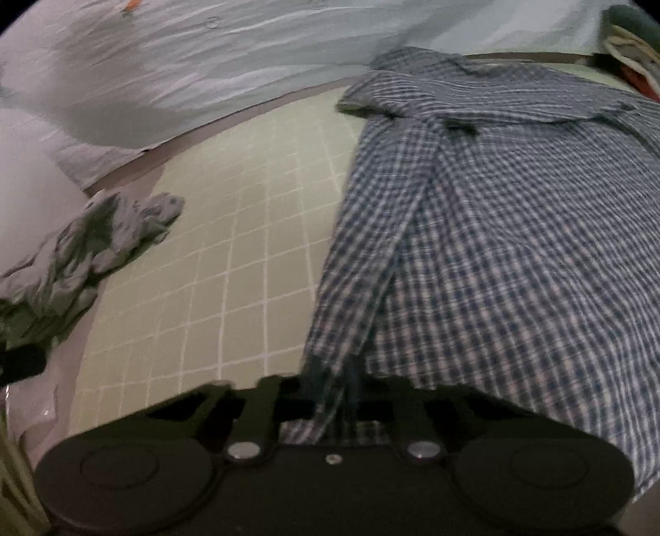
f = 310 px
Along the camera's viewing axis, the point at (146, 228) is 35 cm out.
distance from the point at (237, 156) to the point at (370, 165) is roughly 26 cm
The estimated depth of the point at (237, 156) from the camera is 43 cm.
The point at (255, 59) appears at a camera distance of 43 cm.
